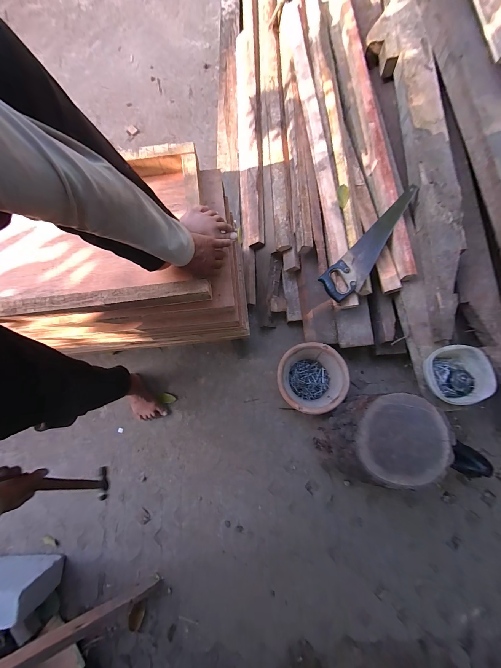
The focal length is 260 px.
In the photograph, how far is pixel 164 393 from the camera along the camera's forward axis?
1.09m

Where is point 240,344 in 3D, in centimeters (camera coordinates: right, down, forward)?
(-4.6, 4.8, 113.4)

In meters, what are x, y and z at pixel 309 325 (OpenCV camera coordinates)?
(0.236, -0.033, 1.029)

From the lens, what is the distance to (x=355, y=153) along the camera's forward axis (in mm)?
1061

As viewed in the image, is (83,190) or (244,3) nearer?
(83,190)

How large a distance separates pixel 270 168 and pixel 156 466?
1.36 meters

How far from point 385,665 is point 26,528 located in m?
1.42

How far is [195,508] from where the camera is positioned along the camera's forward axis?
3.305 ft

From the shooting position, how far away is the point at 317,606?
3.010 ft

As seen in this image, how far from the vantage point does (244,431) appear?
3.513ft

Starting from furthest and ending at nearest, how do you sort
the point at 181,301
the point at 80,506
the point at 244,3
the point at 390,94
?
the point at 244,3, the point at 390,94, the point at 80,506, the point at 181,301

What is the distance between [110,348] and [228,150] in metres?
1.06

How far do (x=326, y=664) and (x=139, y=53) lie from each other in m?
2.93

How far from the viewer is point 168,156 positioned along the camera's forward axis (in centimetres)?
67.1

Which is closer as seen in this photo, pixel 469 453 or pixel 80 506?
pixel 469 453

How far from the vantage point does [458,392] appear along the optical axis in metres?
0.80

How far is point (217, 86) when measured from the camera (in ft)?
4.54

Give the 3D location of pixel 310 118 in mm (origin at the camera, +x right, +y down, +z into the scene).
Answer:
(243, -864, 1045)

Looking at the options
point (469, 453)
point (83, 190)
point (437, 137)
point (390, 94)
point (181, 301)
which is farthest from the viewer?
point (390, 94)

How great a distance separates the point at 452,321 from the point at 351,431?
46.8cm

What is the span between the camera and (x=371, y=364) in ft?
3.64

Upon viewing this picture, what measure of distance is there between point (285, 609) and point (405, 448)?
77.5cm

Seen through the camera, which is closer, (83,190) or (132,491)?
(83,190)
